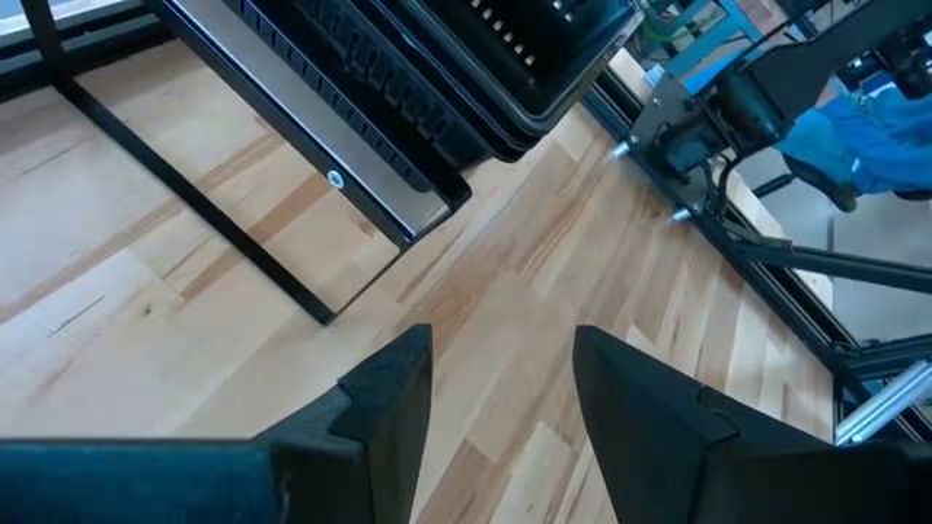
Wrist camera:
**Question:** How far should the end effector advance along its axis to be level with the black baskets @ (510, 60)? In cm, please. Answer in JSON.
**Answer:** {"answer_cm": 13.3}

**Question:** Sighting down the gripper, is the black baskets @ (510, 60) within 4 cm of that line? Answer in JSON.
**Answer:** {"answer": false}

